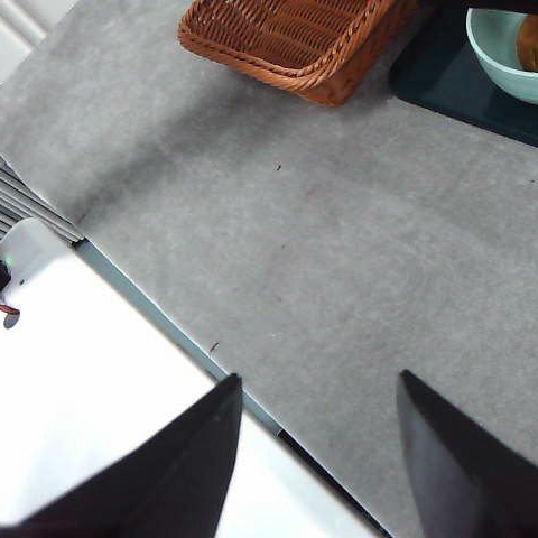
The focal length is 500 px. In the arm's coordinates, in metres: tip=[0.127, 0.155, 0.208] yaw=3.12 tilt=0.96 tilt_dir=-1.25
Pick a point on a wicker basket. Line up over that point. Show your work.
Wicker basket: at (316, 66)
Where the gripper would land: (465, 481)
Offset right in the picture ≈ -0.058 m
Offset up in the picture ≈ 0.272 m
Picture right, in the arm's axes = (cos(yaw), sin(yaw)) = (cos(3.12), sin(3.12)) = (-1.000, 0.022)
Picture up, in the arm's axes = (-sin(yaw), cos(yaw)) = (-0.022, -1.000)
Move = offset right × picture right + offset up × picture up = -0.058 × (-1.000, 0.022) + 0.272 × (-0.022, -1.000) = (0.052, -0.273) m
Goal = tip + move = (0.127, 0.155) + (0.052, -0.273) = (0.179, -0.118) m
Length of the move = √(0.052² + (-0.273)²) = 0.278 m
Lined up before the move (within 0.02 m)? 0.278 ≥ 0.02, so no
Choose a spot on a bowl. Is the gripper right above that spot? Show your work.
Bowl: at (493, 28)
Where the gripper would land: (465, 481)
Offset right in the picture ≈ 0.064 m
Offset up in the picture ≈ 0.278 m
Picture right, in the arm's axes = (cos(yaw), sin(yaw)) = (cos(3.12), sin(3.12)) = (-1.000, 0.022)
Picture up, in the arm's axes = (-sin(yaw), cos(yaw)) = (-0.022, -1.000)
Move = offset right × picture right + offset up × picture up = 0.064 × (-1.000, 0.022) + 0.278 × (-0.022, -1.000) = (-0.070, -0.277) m
Goal = tip + move = (0.127, 0.155) + (-0.070, -0.277) = (0.057, -0.122) m
Length of the move = √((-0.070)² + (-0.277)²) = 0.286 m
Lined up (within 0.02 m)? 0.286 ≥ 0.02, so no
